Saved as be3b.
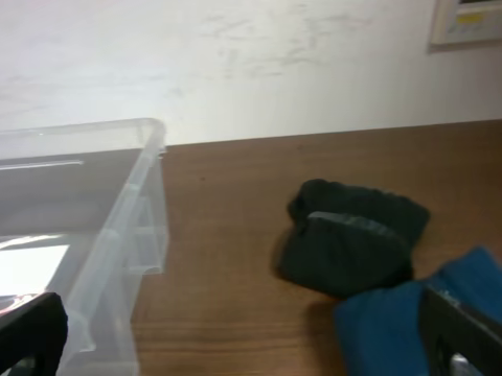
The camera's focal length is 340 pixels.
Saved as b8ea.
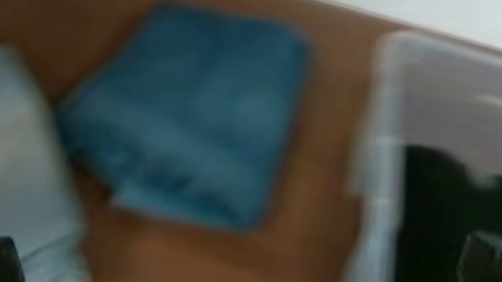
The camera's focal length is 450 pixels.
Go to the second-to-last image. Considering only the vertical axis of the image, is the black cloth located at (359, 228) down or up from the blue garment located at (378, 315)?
up
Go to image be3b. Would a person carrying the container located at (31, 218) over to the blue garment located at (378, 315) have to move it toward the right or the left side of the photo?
right
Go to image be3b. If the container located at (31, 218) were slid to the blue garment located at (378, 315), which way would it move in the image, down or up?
down
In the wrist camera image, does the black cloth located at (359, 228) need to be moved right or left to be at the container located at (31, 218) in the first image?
left
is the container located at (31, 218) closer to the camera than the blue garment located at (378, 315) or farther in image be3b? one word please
farther
